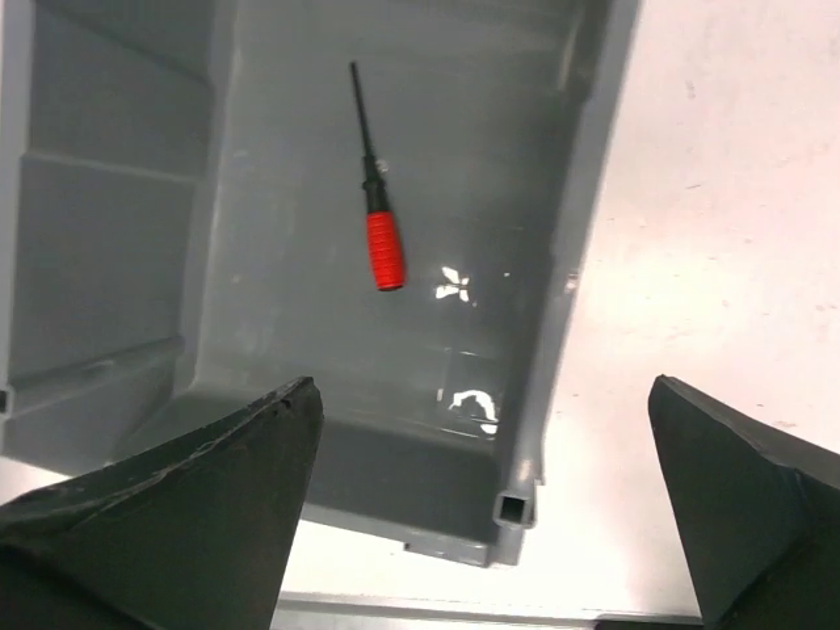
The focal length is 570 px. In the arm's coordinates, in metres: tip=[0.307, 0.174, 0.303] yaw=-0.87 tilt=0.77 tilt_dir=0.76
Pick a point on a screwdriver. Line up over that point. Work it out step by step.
Screwdriver: at (385, 246)
Going straight down, the gripper lands at: (510, 300)
Error right in the image ~ -0.091 m
Error up in the image ~ 0.041 m
Image right, in the arm's axes = (cos(yaw), sin(yaw)) = (cos(-0.87), sin(-0.87)) = (0.645, -0.764)
Image up, in the arm's axes = (-sin(yaw), cos(yaw)) = (0.764, 0.645)
Move = error right * image right + error up * image up = -0.091 * (0.645, -0.764) + 0.041 * (0.764, 0.645) = (-0.027, 0.096) m
Goal = tip + move = (0.307, 0.174) + (-0.027, 0.096) = (0.280, 0.270) m
Length of the move = sqrt((-0.027)**2 + 0.096**2) = 0.100 m
Lined up before the move (within 0.02 m)? 0.100 >= 0.02, so no
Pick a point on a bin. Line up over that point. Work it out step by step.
Bin: at (183, 294)
Going straight down, the gripper lands at: (510, 300)
Error right in the image ~ -0.250 m
Error up in the image ~ 0.005 m
Image right, in the arm's axes = (cos(yaw), sin(yaw)) = (cos(-0.87), sin(-0.87)) = (0.645, -0.764)
Image up, in the arm's axes = (-sin(yaw), cos(yaw)) = (0.764, 0.645)
Move = error right * image right + error up * image up = -0.250 * (0.645, -0.764) + 0.005 * (0.764, 0.645) = (-0.157, 0.194) m
Goal = tip + move = (0.307, 0.174) + (-0.157, 0.194) = (0.150, 0.368) m
Length of the move = sqrt((-0.157)**2 + 0.194**2) = 0.250 m
Lined up before the move (within 0.02 m)? 0.250 >= 0.02, so no
